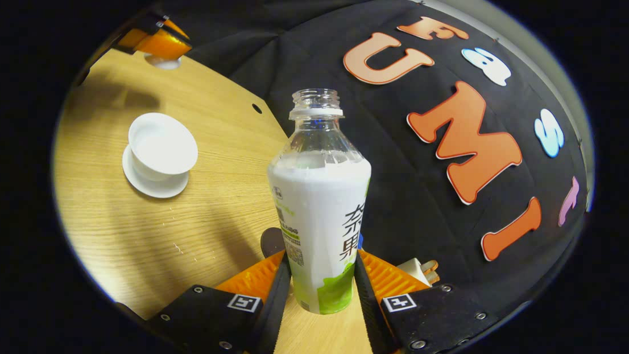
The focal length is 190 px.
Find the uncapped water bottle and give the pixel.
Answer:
[319,214]

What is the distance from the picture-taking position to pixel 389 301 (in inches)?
2.46

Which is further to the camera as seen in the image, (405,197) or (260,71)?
(260,71)

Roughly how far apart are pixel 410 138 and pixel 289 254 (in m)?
0.484

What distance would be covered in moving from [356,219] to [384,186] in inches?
17.18

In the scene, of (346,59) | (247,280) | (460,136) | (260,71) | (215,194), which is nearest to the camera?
(247,280)

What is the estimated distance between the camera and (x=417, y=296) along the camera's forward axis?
0.201 feet

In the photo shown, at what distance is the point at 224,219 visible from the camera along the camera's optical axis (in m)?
0.244

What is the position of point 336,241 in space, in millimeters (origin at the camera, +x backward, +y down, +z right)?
(-93, 40, 12)

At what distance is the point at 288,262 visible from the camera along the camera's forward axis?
12.4 centimetres

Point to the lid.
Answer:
[162, 63]

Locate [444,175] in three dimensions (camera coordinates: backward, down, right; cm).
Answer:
(-41.1, -0.4, 35.9)

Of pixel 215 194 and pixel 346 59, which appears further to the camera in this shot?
pixel 346 59

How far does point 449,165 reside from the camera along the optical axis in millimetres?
401

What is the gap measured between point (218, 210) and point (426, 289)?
273 millimetres

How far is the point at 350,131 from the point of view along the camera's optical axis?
1.754ft

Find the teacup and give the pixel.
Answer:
[162, 145]

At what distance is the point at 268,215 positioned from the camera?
0.331 meters

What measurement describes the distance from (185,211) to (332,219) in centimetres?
21.3

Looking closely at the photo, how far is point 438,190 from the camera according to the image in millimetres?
420
